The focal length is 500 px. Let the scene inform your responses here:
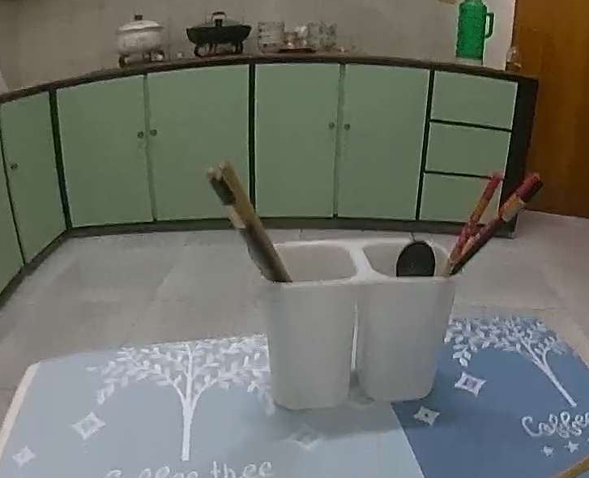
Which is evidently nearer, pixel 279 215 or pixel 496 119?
pixel 496 119

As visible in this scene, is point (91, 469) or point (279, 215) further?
point (279, 215)

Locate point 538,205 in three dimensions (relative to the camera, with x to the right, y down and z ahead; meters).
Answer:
(1.398, -0.256, 2.669)

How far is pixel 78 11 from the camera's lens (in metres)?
2.422

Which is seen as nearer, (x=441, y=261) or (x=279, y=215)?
(x=441, y=261)

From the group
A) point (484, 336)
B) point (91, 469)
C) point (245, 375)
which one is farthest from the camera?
point (484, 336)

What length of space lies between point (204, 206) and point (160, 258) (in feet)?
1.141

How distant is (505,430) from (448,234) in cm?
193.1

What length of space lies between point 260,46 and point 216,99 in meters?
0.316

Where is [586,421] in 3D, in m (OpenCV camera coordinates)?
(0.258, 0.151, 0.362)

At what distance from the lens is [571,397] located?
1.296 feet

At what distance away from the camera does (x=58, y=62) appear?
2528mm

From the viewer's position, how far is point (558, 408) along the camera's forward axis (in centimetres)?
38.1

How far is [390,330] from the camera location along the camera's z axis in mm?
372

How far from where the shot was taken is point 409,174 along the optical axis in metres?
2.134

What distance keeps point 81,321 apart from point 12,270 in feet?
1.687

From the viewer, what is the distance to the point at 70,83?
2.061 metres

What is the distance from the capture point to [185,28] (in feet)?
8.064

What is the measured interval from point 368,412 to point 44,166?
2.137m

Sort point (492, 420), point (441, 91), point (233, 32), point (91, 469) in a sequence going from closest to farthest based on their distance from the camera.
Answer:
point (91, 469) < point (492, 420) < point (441, 91) < point (233, 32)

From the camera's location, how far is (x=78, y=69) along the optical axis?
254.2 cm

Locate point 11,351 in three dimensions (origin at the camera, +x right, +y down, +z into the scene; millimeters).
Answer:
(-931, 298, 1406)

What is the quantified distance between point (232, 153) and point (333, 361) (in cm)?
186.7
